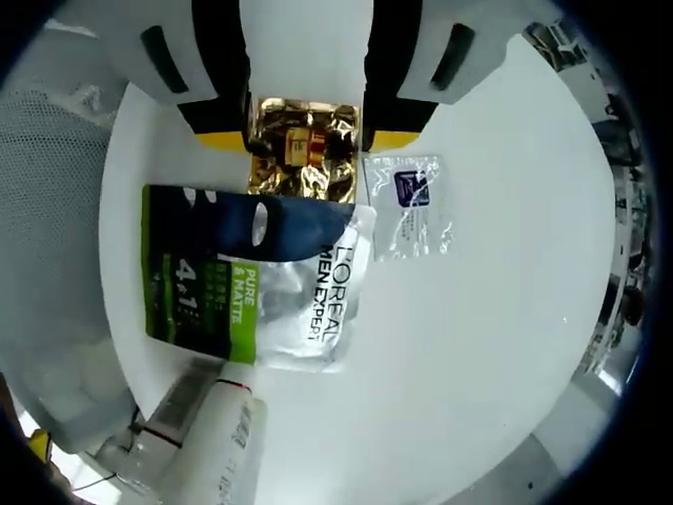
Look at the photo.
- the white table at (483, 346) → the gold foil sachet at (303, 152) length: 8.8in
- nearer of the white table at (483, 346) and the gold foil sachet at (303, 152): The gold foil sachet
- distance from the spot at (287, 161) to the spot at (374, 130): 2.3in
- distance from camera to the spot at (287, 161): 4.8in
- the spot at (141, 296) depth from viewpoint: 5.3in
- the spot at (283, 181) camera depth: 4.9in
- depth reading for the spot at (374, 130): 3.2in
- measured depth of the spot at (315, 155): 4.8in
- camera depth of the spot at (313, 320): 5.3in
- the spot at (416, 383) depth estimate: 5.9in
